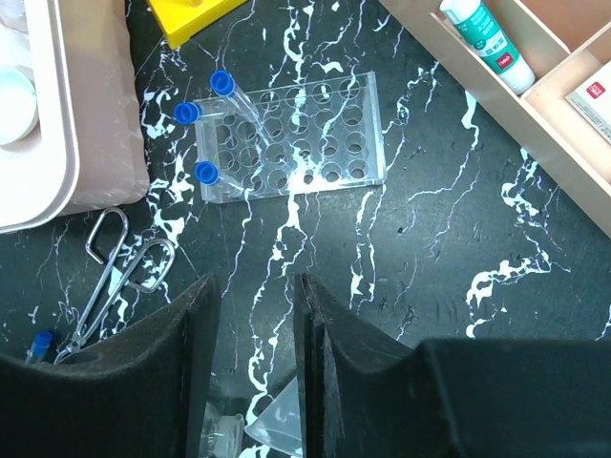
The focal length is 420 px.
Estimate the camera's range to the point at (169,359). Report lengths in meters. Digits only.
0.078
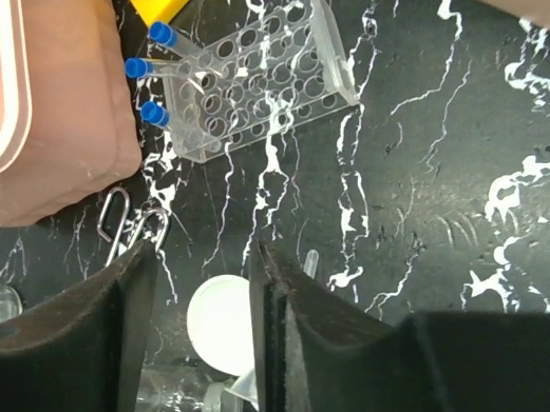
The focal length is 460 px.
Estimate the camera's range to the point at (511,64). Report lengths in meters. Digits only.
0.280
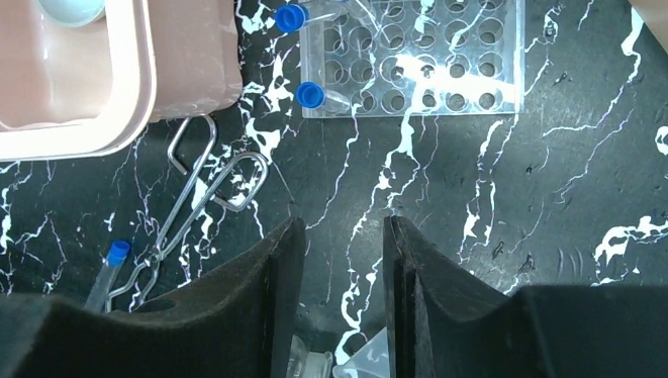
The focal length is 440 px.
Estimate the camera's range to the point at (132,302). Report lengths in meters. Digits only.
0.370
